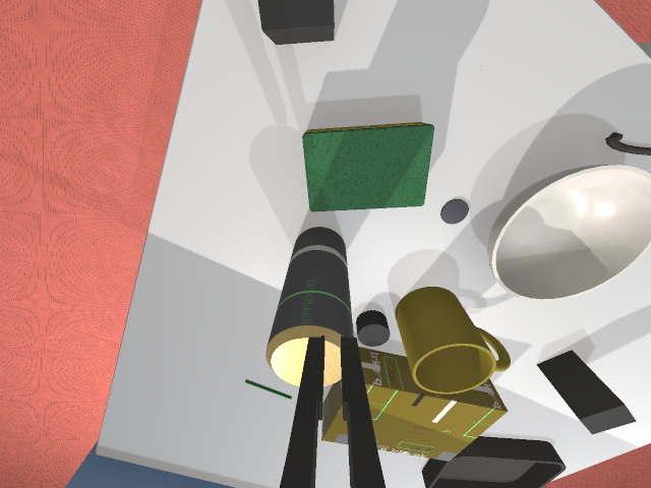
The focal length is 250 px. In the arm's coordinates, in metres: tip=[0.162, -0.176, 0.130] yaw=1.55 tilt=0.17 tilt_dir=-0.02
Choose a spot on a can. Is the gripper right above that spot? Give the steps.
Can: pixel (312, 306)
Going straight down, the gripper lands at: (332, 226)
Gap right in the image ≈ -0.011 m
Gap up in the image ≈ 0.002 m
Image right, in the arm's axes = (cos(yaw), sin(yaw)) = (cos(1.55), sin(1.55)) = (0.021, 1.000)
Image up, in the arm's axes = (-sin(yaw), cos(yaw)) = (-1.000, 0.021)
Move = gap right × image right + gap up × image up = -0.011 × (0.021, 1.000) + 0.002 × (-1.000, 0.021) = (-0.002, -0.011) m
Goal = tip + move = (0.162, -0.176) + (-0.002, -0.011) = (0.160, -0.187) m
Length of the move = √((-0.002)² + (-0.011)²) = 0.011 m
Lined up (within 0.02 m)? 0.011 < 0.02, so yes
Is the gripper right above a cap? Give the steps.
Cap: pixel (372, 328)
Going straight down, the gripper lands at: (332, 226)
Gap right in the image ≈ 0.046 m
Gap up in the image ≈ -0.118 m
Image right, in the arm's axes = (cos(yaw), sin(yaw)) = (cos(1.55), sin(1.55)) = (0.021, 1.000)
Image up, in the arm's axes = (-sin(yaw), cos(yaw)) = (-1.000, 0.021)
Move = gap right × image right + gap up × image up = 0.046 × (0.021, 1.000) + (-0.118) × (-1.000, 0.021) = (0.119, 0.044) m
Goal = tip + move = (0.162, -0.176) + (0.119, 0.044) = (0.281, -0.132) m
Length of the move = √(0.119² + 0.044²) = 0.127 m
Lined up (within 0.02 m)? 0.127 ≥ 0.02, so no
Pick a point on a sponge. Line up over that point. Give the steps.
Sponge: pixel (367, 166)
Going straight down, the gripper lands at: (332, 226)
Gap right in the image ≈ 0.027 m
Gap up in the image ≈ 0.065 m
Image right, in the arm's axes = (cos(yaw), sin(yaw)) = (cos(1.55), sin(1.55)) = (0.021, 1.000)
Image up, in the arm's axes = (-sin(yaw), cos(yaw)) = (-1.000, 0.021)
Move = gap right × image right + gap up × image up = 0.027 × (0.021, 1.000) + 0.065 × (-1.000, 0.021) = (-0.064, 0.028) m
Goal = tip + move = (0.162, -0.176) + (-0.064, 0.028) = (0.098, -0.148) m
Length of the move = √((-0.064)² + 0.028²) = 0.070 m
Lined up to begin with (within 0.02 m)? 0.070 ≥ 0.02, so no
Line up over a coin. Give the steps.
Coin: pixel (454, 211)
Going straight down, the gripper lands at: (332, 226)
Gap right in the image ≈ 0.115 m
Gap up in the image ≈ 0.016 m
Image right, in the arm's axes = (cos(yaw), sin(yaw)) = (cos(1.55), sin(1.55)) = (0.021, 1.000)
Image up, in the arm's axes = (-sin(yaw), cos(yaw)) = (-1.000, 0.021)
Move = gap right × image right + gap up × image up = 0.115 × (0.021, 1.000) + 0.016 × (-1.000, 0.021) = (-0.014, 0.115) m
Goal = tip + move = (0.162, -0.176) + (-0.014, 0.115) = (0.148, -0.061) m
Length of the move = √((-0.014)² + 0.115²) = 0.116 m
Lined up to begin with (within 0.02 m)? 0.116 ≥ 0.02, so no
